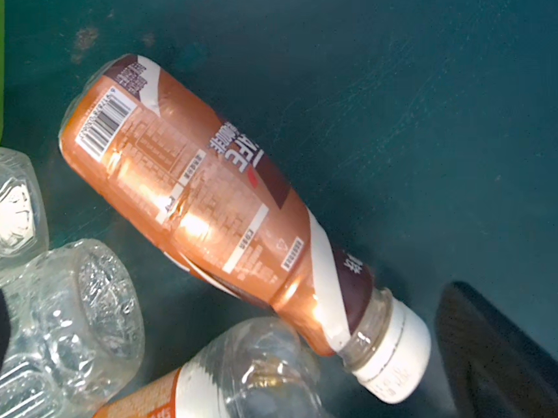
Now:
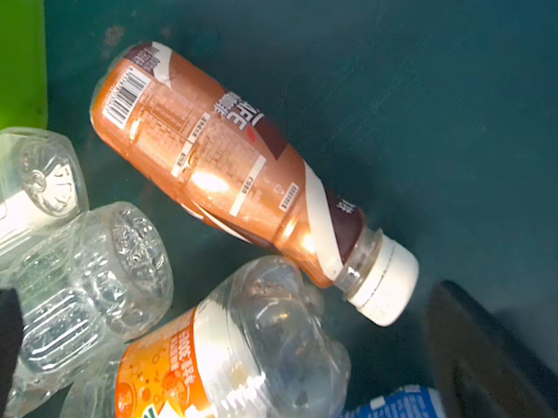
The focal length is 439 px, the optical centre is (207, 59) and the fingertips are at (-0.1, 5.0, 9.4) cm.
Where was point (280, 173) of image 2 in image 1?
[283, 226]
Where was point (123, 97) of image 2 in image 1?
[102, 124]
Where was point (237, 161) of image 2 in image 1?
[236, 211]
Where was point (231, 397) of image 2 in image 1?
out of view
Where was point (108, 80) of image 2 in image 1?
[84, 102]
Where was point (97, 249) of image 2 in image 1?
[60, 307]
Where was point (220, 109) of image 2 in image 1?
[217, 145]
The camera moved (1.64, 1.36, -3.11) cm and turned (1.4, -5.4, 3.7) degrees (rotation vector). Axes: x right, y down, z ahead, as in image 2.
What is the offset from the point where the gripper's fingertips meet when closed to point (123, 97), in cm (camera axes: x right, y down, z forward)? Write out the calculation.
In image 1: (102, 124)
Lens distortion: small
Corrected for the turn = (102, 124) rotated by (-1.4, 5.4, -3.7) degrees = (149, 139)
Parallax in y = 139 - 97 = 42 px
Pixels from centre = 139 - 59 = 80 px
Depth = (focal length * move down - pixels from centre * move ahead) / parallax = (439 * 1.36 - 80 * (-3.11)) / 42 = (597.04 - (-248.8)) / 42 = 845.84 / 42 = 20.1 cm
Right of the camera = (x - centre x) * depth / focal length = (123 - 207) * 20.1 / 439 = -3.8 cm
Down from the camera = (y - centre y) * depth / focal length = (97 - 59) * 20.1 / 439 = 1.7 cm
Offset = (right, down, depth) - fingertips = (-3.8, 1.7, 20.1) - (-0.1, 5.0, 9.4) = (-3.7, -3.3, 10.7) cm
Would the fingertips close on that exact spot? no
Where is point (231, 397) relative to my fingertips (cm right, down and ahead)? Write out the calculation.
In image 1: out of view, so can't triangulate
Estimated depth ~ 16.3 cm
Right of the camera ~ 0.9 cm
Down from the camera ~ 11.8 cm
Offset = (right, down, depth) - fingertips = (0.9, 11.8, 16.3) - (-0.1, 5.0, 9.4) = (1.0, 6.8, 6.9) cm
Would the fingertips close on that exact spot? no
